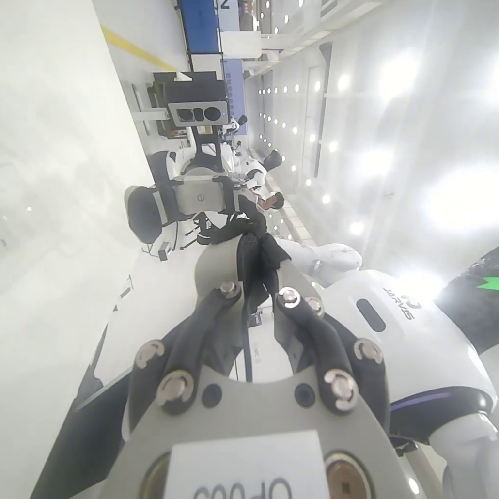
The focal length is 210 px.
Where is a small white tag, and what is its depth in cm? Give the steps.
Location: (281, 466)
Opposite edges: (169, 464), (323, 464)
Size in the image = 323 − 169 = 154 px
Physical size ≈ 3.3 cm
Depth = focal length × physical size / size in the image = 210 × 3.3 / 154 = 4.5 cm
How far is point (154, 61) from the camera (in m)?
3.171
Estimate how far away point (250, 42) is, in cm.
546.8
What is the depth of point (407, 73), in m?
3.369
